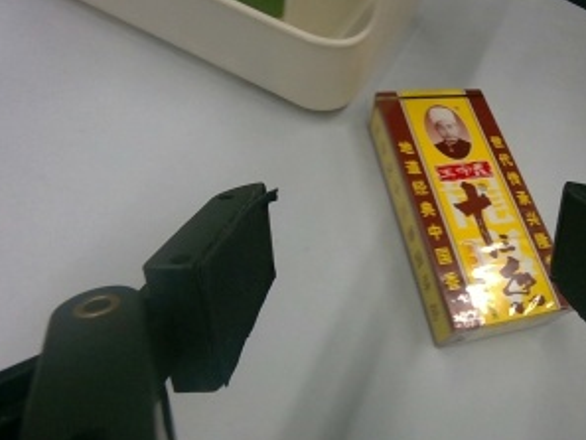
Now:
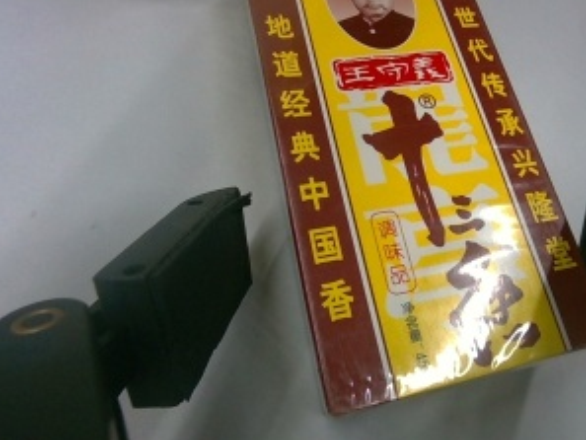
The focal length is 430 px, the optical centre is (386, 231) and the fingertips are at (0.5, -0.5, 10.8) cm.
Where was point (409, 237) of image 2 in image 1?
[481, 254]
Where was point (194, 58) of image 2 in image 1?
[343, 158]
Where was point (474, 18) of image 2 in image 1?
[501, 142]
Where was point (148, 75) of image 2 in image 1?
[321, 168]
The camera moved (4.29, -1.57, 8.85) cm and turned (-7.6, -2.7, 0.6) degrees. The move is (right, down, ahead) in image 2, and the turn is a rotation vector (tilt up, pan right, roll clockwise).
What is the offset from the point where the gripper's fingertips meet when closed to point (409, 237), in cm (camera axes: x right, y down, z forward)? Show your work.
Same point in image 1: (481, 254)
Lens distortion: small
With the camera's turn undone = (481, 254) rotated by (7.6, 2.7, -0.6) degrees = (503, 196)
Disparity in x = 503 - 409 = 94 px
Pixels from centre = 503 - 386 = 117 px
Depth = (focal length * move right - pixels from centre * move ahead) / disparity = (430 * 4.29 - 117 * 8.85) / 94 = (1844.7 - 1035.45) / 94 = 809.25 / 94 = 8.6 cm
Right of the camera = (x - centre x) * depth / focal length = (409 - 386) * 8.6 / 430 = 0.5 cm
Down from the camera = (y - centre y) * depth / focal length = (237 - 231) * 8.6 / 430 = 0.1 cm
Offset = (right, down, depth) - fingertips = (0.5, 0.1, 8.6) - (0.5, -0.5, 10.8) = (0.0, 0.6, -2.2) cm
Between the fingers? yes
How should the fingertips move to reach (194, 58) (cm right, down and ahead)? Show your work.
Same point in image 1: (343, 158)
Lens distortion: small
With the camera's turn undone = (343, 158) rotated by (7.6, 2.7, -0.6) degrees = (361, 98)
Disparity in x = 361 - 194 = 167 px
Pixels from centre = 361 - 386 = -25 px
Depth = (focal length * move right - pixels from centre * move ahead) / disparity = (430 * 4.29 - (-25) * 8.85) / 167 = (1844.7 - (-221.25)) / 167 = 2065.95 / 167 = 12.4 cm
Right of the camera = (x - centre x) * depth / focal length = (194 - 386) * 12.4 / 430 = -5.5 cm
Down from the camera = (y - centre y) * depth / focal length = (58 - 231) * 12.4 / 430 = -5.0 cm
Offset = (right, down, depth) - fingertips = (-5.5, -5.0, 12.4) - (0.5, -0.5, 10.8) = (-6.0, -4.5, 1.6) cm
Between the fingers? no
